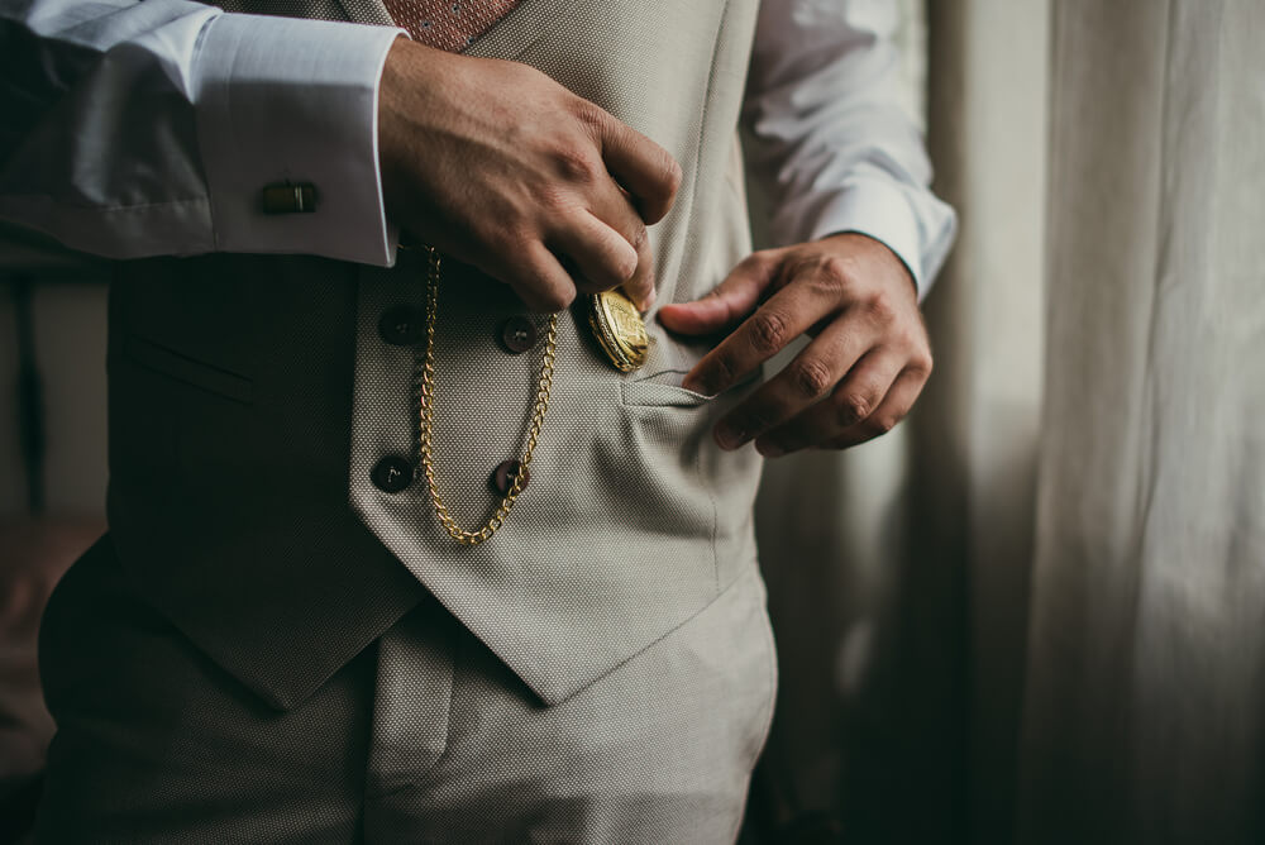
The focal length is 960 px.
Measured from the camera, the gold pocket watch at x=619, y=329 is 0.40m away.
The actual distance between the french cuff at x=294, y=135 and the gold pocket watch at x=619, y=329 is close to 0.15m.
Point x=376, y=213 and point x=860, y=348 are 0.22m apart.
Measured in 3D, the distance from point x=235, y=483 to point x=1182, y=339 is 0.49m.
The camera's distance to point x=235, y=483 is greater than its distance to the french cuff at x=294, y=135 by 0.06m.
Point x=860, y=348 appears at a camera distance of 0.43m.
